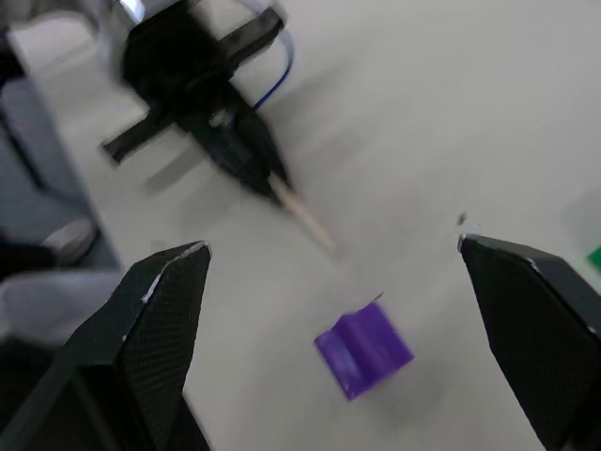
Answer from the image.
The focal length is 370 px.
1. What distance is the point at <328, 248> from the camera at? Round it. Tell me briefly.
I'd estimate 20 cm.
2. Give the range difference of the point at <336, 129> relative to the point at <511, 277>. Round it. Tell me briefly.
by 16 cm
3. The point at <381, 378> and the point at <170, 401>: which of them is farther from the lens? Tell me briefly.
The point at <381, 378>, it's more distant.
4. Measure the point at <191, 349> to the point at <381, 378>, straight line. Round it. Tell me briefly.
Just about 8 cm.
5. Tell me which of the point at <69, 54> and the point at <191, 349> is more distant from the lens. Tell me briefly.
It's the point at <69, 54>.
